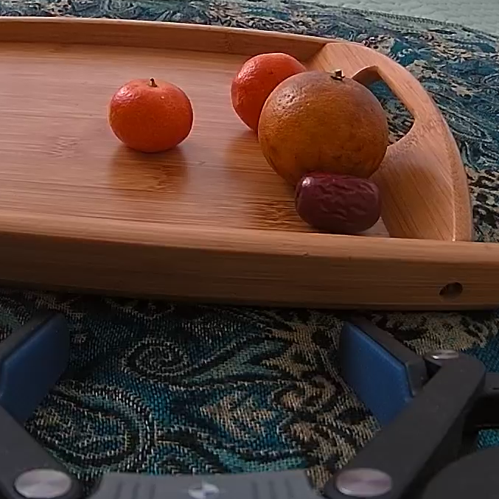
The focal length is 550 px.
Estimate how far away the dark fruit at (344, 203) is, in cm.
19.6
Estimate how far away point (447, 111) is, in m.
0.32
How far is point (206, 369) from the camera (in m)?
0.15
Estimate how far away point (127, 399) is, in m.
0.14
